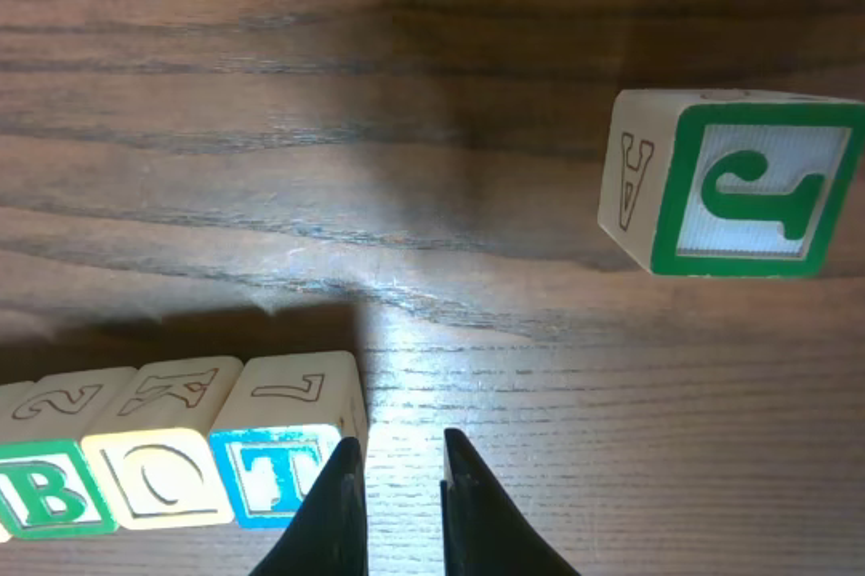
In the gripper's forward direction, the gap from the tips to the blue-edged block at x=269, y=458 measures 1.8 cm.
